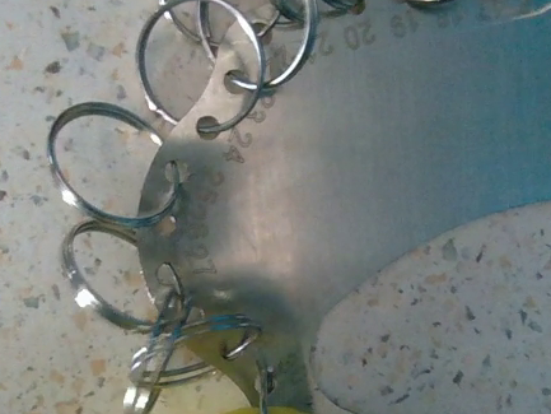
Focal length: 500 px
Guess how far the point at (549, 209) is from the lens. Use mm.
Roughly 110 mm
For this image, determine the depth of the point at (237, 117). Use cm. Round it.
Roughly 9 cm
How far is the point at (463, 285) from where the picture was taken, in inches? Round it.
Roughly 4 in
